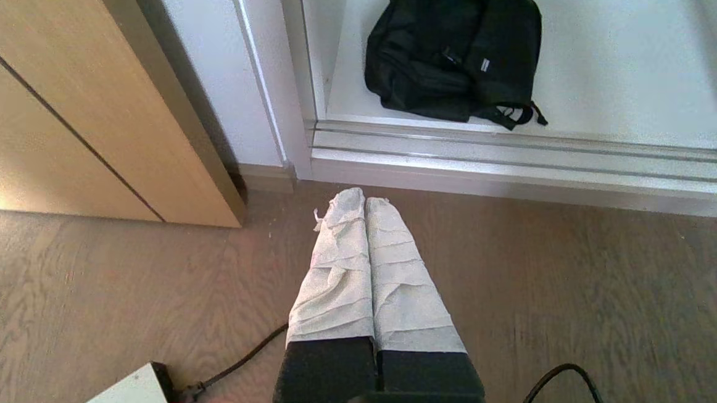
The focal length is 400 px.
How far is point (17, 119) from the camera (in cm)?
50.2
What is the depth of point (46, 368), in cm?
70.9
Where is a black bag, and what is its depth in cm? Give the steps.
Position in the image: (455, 42)
Edge pixels: (365, 61), (537, 61)
Apparent span = 537 − 365 = 172 px
Actual span ≈ 34.6 cm
Distance from the camera = focal length × actual span ÷ apparent span = 400 × 34.6 ÷ 172 = 80.5 cm
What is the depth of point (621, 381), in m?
0.645
